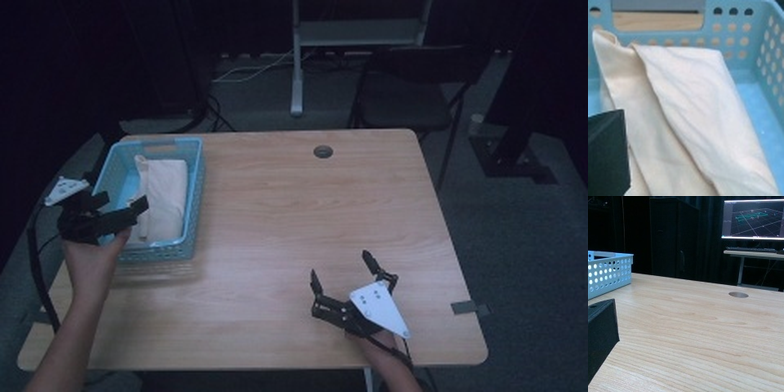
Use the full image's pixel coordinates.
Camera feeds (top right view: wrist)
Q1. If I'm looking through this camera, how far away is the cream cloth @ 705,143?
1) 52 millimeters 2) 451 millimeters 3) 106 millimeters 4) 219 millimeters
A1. 4)

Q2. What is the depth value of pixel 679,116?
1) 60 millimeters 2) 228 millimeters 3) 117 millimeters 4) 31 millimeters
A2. 2)

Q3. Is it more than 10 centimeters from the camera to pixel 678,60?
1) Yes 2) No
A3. 1)

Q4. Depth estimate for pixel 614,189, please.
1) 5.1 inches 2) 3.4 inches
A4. 2)

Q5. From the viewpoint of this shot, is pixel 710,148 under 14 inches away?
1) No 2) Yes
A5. 2)

